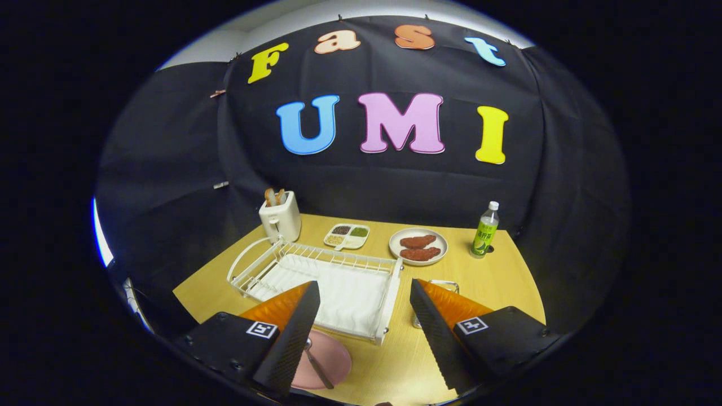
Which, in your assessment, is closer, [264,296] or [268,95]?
[264,296]

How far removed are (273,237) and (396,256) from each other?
438 mm

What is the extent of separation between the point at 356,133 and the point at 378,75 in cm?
33.1

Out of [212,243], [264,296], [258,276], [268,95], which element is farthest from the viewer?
[212,243]

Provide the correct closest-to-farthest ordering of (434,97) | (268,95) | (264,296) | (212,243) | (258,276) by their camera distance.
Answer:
1. (264,296)
2. (258,276)
3. (434,97)
4. (268,95)
5. (212,243)

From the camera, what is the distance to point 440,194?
759mm

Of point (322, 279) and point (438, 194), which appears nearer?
point (322, 279)

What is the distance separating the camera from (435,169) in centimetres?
71.6

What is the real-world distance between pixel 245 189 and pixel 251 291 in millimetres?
767

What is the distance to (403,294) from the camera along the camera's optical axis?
0.418m

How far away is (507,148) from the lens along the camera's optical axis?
596 millimetres

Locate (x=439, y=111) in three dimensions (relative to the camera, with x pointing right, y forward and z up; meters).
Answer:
(0.297, 0.601, 0.458)

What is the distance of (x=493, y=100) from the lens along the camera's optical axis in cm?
51.7

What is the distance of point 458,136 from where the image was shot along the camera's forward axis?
63.3 cm

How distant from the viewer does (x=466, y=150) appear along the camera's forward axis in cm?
65.2

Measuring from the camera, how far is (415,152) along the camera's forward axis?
0.702 meters

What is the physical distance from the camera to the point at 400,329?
1.027 ft

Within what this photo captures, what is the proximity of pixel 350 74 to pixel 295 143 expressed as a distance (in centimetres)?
44.9

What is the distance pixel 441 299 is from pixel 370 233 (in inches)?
24.18

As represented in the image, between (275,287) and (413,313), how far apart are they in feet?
1.216

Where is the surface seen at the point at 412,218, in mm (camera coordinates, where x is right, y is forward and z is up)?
(213, 836, -43)

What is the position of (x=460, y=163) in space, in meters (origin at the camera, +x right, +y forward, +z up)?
(0.397, 0.681, 0.227)

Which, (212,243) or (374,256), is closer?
(374,256)
